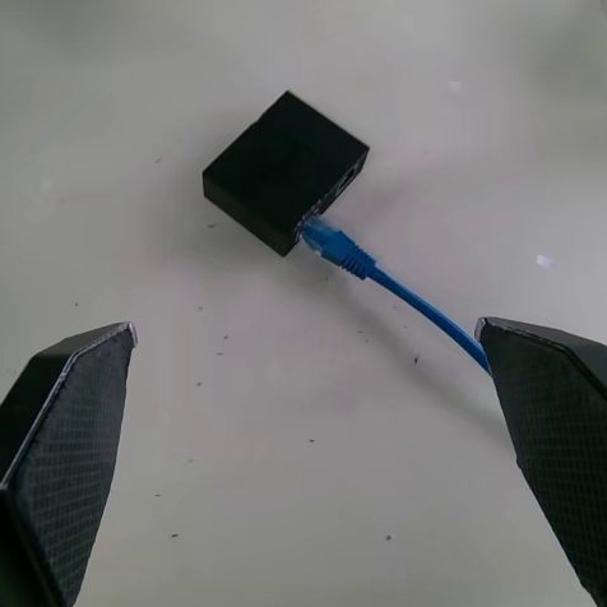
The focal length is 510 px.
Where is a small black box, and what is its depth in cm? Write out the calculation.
Position in the image: (287, 168)
Endpoints: (238, 221), (328, 120)
Size in the image = √((328 − 238)² + (221 − 120)²) = 135 px
Real size ≈ 5.6 cm
Depth = focal length × real size / size in the image = 510 × 5.6 / 135 = 21.2 cm
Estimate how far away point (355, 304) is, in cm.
20.1
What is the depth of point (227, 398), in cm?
18.5
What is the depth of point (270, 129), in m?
0.203
